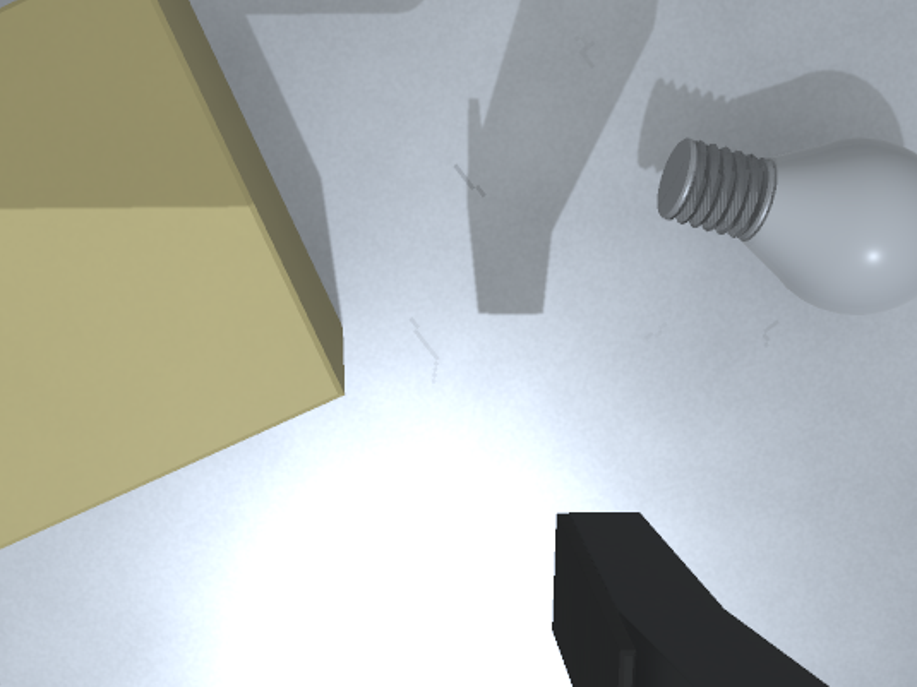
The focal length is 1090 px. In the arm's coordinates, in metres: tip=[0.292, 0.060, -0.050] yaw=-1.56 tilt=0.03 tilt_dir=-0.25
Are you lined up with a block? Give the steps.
Block: pixel (35, 261)
Going straight down, the gripper lands at: (254, 439)
Gap right in the image ≈ -0.022 m
Gap up in the image ≈ 0.034 m
Image right, in the arm's axes = (cos(yaw), sin(yaw)) = (cos(-1.56), sin(-1.56)) = (0.011, -1.000)
Image up, in the arm's axes = (-sin(yaw), cos(yaw)) = (1.000, 0.011)
Move = gap right × image right + gap up × image up = -0.022 × (0.011, -1.000) + 0.034 × (1.000, 0.011) = (0.034, 0.022) m
Goal = tip + move = (0.292, 0.060) + (0.034, 0.022) = (0.326, 0.082) m
Distance to move = √(0.034² + 0.022²) = 0.040 m
Lined up (within 0.02 m)? 0.040 ≥ 0.02, so no
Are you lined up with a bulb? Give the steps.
Bulb: pixel (823, 216)
Going straight down, the gripper lands at: (254, 439)
Gap right in the image ≈ 0.076 m
Gap up in the image ≈ 0.037 m
Image right, in the arm's axes = (cos(yaw), sin(yaw)) = (cos(-1.56), sin(-1.56)) = (0.011, -1.000)
Image up, in the arm's axes = (-sin(yaw), cos(yaw)) = (1.000, 0.011)
Move = gap right × image right + gap up × image up = 0.076 × (0.011, -1.000) + 0.037 × (1.000, 0.011) = (0.038, -0.076) m
Goal = tip + move = (0.292, 0.060) + (0.038, -0.076) = (0.330, -0.016) m
Distance to move = √(0.038² + (-0.076)²) = 0.085 m
Lined up (within 0.02 m)? 0.085 ≥ 0.02, so no
